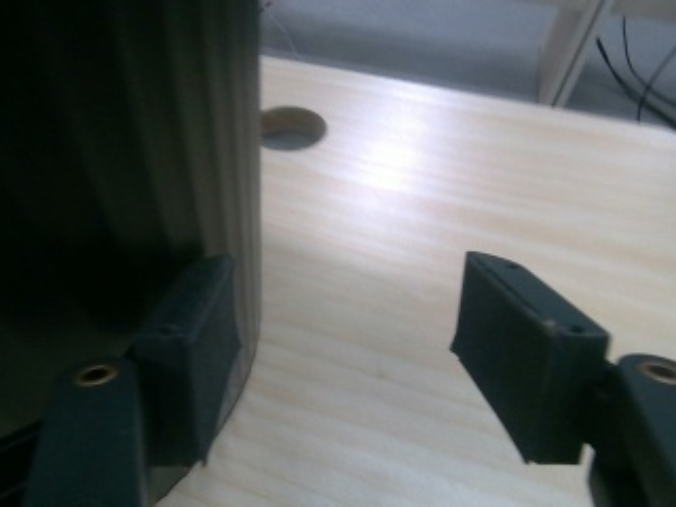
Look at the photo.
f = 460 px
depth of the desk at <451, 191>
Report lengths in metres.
0.261 m
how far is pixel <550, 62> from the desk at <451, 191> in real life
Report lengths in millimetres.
1553 mm
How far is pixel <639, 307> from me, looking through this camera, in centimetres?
21.7 cm
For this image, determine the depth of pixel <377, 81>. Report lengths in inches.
13.2 in
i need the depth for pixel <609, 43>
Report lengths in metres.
1.820 m
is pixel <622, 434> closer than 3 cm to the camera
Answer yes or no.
no
